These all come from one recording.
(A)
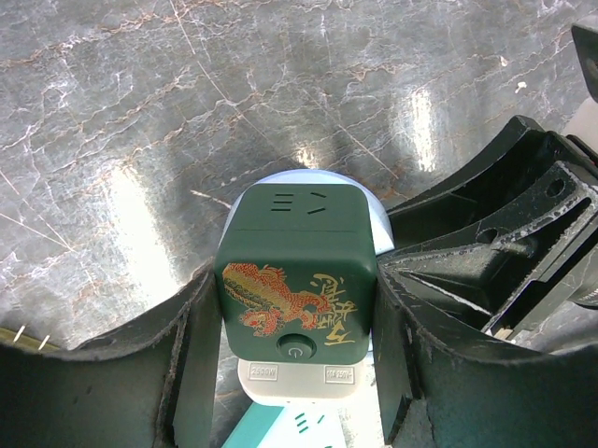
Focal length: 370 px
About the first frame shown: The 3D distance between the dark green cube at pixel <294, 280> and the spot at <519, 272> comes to 11.1 cm.
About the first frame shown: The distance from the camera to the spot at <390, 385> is 10.3 cm.
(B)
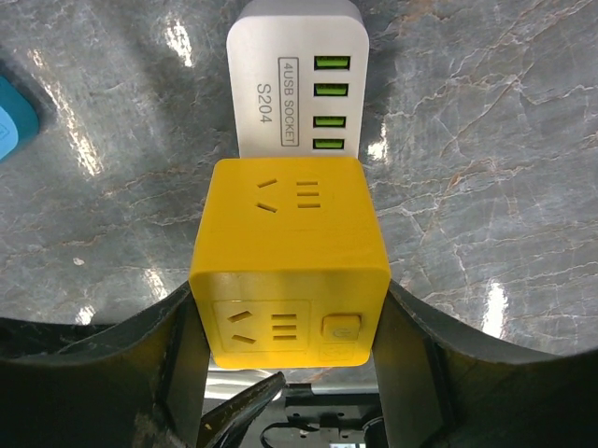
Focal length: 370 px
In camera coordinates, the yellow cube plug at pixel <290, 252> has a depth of 10.9 cm.
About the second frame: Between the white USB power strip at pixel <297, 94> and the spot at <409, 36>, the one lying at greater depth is the spot at <409, 36>.
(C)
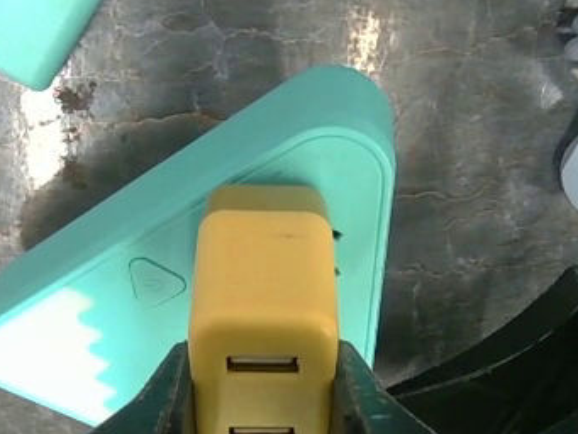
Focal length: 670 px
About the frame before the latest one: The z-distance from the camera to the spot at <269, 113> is 13.9 cm.
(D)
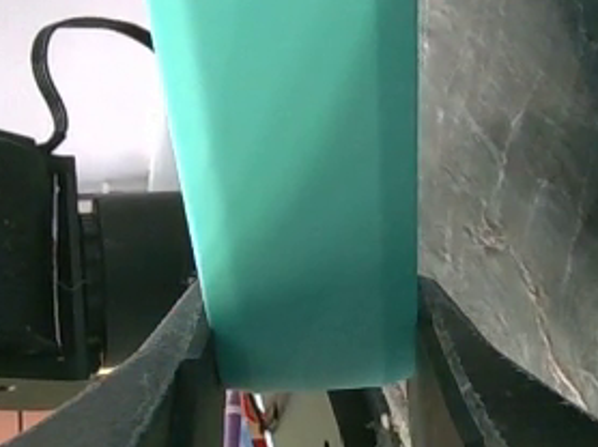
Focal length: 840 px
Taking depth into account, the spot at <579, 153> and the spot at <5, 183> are 18.9 cm apart.
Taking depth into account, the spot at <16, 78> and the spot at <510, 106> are 51.3 cm apart.
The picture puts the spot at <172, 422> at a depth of 9.4 cm.
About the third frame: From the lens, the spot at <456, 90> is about 23.4 cm away.
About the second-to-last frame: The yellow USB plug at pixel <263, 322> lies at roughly 11.5 cm from the camera.
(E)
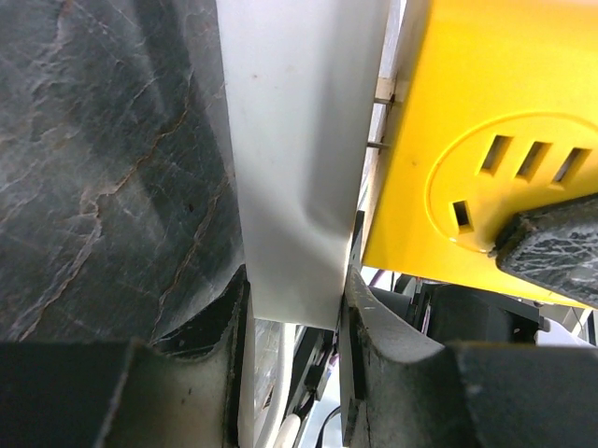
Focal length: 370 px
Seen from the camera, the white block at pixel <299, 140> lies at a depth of 8.2 cm.
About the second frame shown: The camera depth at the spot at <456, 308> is 25.0 cm.
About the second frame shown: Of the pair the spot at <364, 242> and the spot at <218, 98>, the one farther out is the spot at <218, 98>.
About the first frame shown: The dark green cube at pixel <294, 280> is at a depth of 12.3 cm.
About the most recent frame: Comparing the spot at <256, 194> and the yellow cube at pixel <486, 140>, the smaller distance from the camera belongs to the yellow cube at pixel <486, 140>.
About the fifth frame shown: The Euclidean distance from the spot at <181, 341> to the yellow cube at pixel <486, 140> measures 6.9 cm.
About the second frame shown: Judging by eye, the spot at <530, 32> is 15.3 cm from the camera.
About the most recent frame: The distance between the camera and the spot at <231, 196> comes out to 14.1 cm.
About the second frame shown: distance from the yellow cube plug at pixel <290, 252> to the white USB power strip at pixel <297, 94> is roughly 6.2 cm
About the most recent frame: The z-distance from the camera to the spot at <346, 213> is 9.3 cm.
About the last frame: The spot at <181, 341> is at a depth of 7.4 cm.
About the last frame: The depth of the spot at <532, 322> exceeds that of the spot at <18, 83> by 19.0 cm.
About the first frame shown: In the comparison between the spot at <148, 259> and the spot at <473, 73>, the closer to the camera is the spot at <148, 259>.
